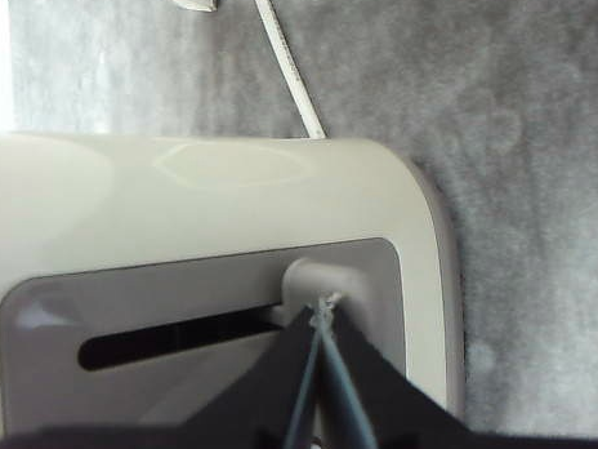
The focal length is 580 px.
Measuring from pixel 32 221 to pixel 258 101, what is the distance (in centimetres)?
21.8

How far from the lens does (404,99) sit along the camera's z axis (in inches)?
9.23

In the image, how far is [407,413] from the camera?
0.280ft

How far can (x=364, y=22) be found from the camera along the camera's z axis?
0.251 metres

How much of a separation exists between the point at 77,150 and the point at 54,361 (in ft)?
0.175

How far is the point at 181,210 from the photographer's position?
147 mm

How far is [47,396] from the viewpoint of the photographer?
0.123 metres

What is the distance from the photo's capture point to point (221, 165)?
164 mm

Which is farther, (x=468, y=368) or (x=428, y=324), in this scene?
(x=468, y=368)

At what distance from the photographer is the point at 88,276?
0.422ft

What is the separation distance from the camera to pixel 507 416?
0.206 m

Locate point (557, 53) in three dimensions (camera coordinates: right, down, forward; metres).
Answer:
(0.082, -0.054, 0.179)

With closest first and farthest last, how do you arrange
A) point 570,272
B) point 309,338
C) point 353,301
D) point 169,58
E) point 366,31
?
point 309,338 → point 353,301 → point 570,272 → point 366,31 → point 169,58

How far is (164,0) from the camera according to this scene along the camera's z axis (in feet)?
1.404

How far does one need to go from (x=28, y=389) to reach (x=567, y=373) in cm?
15.5

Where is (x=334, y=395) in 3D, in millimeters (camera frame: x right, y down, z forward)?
(6, 30, 105)

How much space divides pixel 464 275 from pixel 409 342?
0.152ft

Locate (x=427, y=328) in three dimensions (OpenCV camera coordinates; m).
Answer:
(0.042, 0.034, 0.187)

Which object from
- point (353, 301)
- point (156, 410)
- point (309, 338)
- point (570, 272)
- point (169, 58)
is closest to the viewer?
point (309, 338)

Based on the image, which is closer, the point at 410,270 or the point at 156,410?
the point at 156,410

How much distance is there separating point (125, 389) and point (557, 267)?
0.134 metres

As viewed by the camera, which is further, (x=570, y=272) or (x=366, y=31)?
(x=366, y=31)

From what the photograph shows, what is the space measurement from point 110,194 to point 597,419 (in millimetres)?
158
